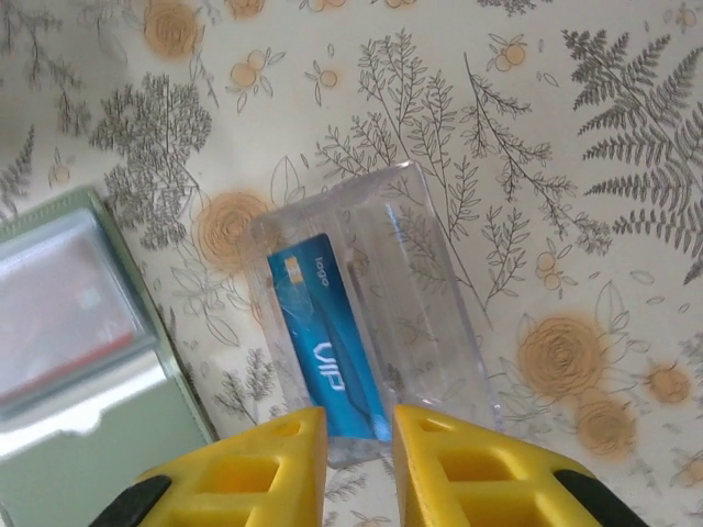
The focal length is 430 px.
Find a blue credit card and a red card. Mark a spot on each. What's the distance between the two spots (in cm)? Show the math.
Blue credit card: pixel (324, 329), depth: about 17.7 cm
Red card: pixel (55, 318), depth: about 19.7 cm
Gap across the image: about 12.7 cm
Depth gap = 19.7 - 17.7 = 2.0 cm
Distance = sqrt(gap across the image^2 + depth gap^2) = sqrt(12.7^2 + 2.0^2) = 12.9 cm
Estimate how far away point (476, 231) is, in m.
0.213
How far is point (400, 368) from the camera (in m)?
0.211
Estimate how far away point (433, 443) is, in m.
0.072
